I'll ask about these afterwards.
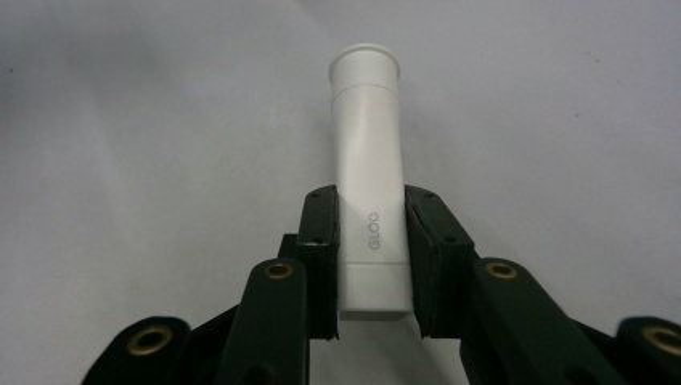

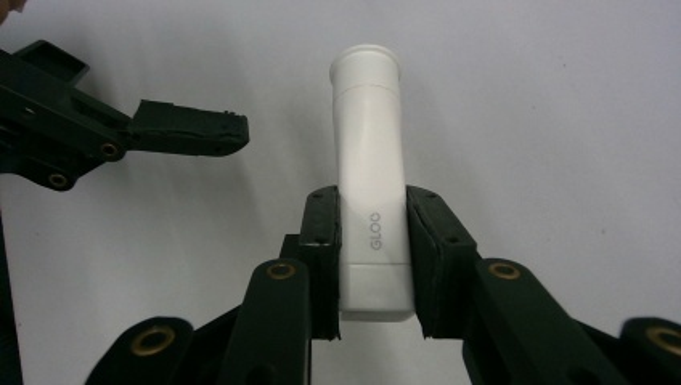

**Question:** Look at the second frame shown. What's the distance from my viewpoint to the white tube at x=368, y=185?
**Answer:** approx. 0.082m

